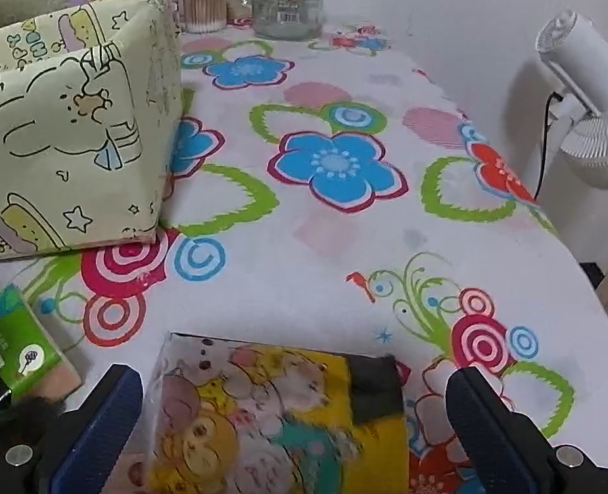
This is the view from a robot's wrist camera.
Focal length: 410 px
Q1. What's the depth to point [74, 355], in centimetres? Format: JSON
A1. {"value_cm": 14.2}

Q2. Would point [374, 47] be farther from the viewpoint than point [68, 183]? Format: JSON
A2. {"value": true}

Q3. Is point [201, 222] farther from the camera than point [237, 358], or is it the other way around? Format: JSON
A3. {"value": "point [201, 222]"}

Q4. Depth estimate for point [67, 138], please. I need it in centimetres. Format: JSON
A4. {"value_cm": 13.4}

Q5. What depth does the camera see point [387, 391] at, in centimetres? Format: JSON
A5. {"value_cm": 11.7}

